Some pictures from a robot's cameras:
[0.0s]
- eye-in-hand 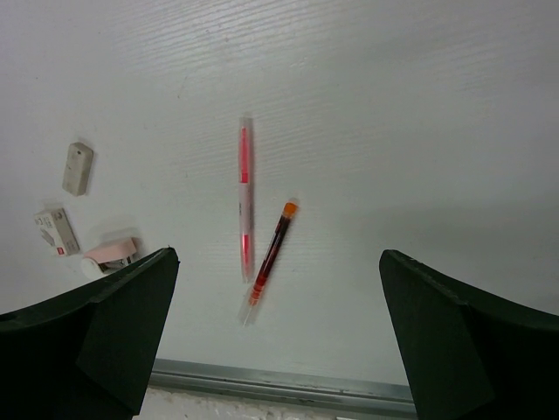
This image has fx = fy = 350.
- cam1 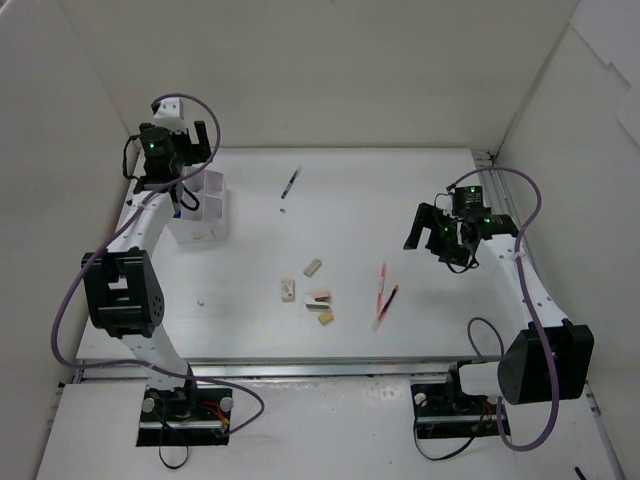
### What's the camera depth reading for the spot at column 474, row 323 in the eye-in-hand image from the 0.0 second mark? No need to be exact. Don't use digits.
Eight centimetres

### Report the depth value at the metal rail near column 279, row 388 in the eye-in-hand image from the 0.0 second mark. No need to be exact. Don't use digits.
Thirty-seven centimetres

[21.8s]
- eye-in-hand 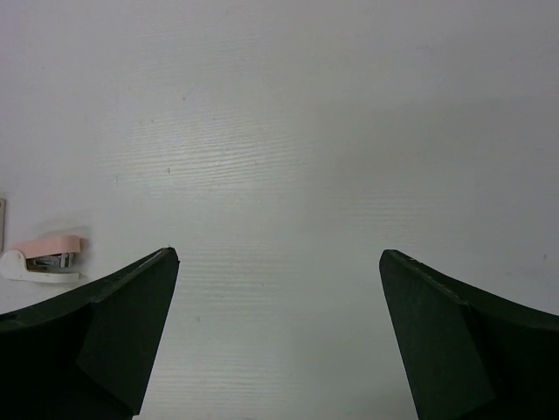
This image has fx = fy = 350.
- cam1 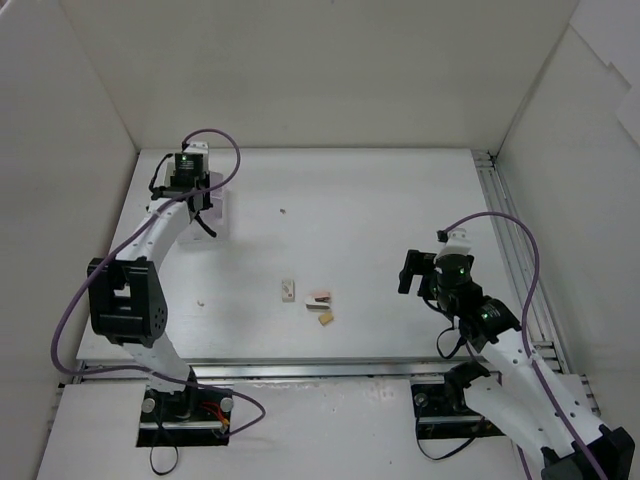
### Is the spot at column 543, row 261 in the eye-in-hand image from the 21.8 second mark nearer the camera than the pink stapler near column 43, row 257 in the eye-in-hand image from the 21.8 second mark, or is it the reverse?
The spot at column 543, row 261 in the eye-in-hand image from the 21.8 second mark

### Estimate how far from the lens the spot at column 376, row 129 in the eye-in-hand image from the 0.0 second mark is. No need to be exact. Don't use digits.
Twenty-five centimetres

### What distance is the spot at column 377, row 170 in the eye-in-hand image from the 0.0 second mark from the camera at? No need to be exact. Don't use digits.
Twenty-six centimetres

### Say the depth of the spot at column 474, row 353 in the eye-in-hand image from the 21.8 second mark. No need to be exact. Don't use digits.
Eight centimetres

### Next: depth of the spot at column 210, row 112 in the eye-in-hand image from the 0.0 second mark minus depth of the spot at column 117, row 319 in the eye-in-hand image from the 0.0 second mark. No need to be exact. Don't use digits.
Nineteen centimetres

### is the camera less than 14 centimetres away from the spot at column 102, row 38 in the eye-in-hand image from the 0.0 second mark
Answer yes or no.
No

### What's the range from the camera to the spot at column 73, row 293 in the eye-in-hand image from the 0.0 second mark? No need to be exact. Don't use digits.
Nine centimetres

